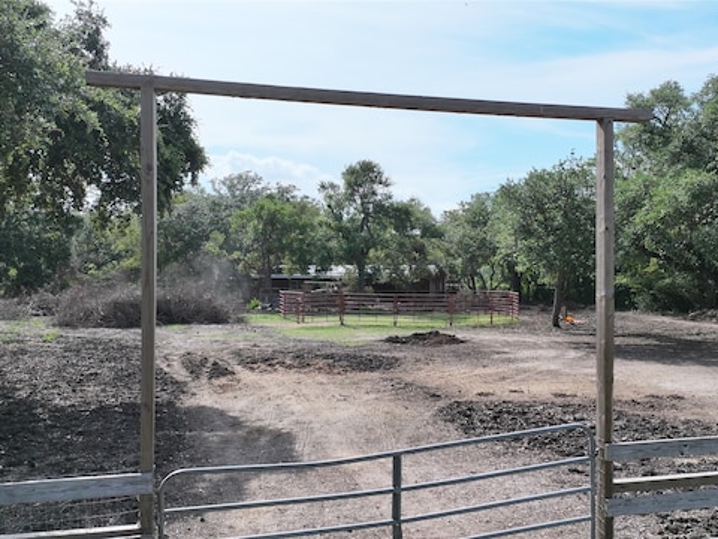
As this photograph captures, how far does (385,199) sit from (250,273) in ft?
29.7

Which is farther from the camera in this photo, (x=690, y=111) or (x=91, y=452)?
(x=690, y=111)

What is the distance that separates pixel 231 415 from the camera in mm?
9484

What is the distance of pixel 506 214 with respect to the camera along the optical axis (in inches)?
813

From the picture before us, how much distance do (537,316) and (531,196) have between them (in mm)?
11669

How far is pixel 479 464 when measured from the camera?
269 inches

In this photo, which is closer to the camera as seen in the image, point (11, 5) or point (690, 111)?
point (11, 5)

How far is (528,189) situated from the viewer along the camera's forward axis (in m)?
19.9

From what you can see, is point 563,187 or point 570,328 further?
point 570,328

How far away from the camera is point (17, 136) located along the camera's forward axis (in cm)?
853

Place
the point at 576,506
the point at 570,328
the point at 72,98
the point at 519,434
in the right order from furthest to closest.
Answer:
the point at 570,328
the point at 72,98
the point at 576,506
the point at 519,434

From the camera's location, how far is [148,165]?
3.15m

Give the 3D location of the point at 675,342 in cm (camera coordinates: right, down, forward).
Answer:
(954, 219, 1955)

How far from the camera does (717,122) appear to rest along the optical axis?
17.9 m

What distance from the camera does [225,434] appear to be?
829 cm

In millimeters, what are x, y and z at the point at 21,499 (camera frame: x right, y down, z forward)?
(-1528, 1041, 2988)

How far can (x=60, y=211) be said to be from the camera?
14.5 m

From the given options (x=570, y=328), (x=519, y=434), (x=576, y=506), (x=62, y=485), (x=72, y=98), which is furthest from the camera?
(x=570, y=328)

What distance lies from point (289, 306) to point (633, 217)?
15.8 metres

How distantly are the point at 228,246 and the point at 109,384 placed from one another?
28621 mm

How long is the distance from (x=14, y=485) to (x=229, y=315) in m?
23.5

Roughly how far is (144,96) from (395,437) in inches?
234

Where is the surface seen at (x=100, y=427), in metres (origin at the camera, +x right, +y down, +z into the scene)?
(-3.25, 1.99, 8.30)
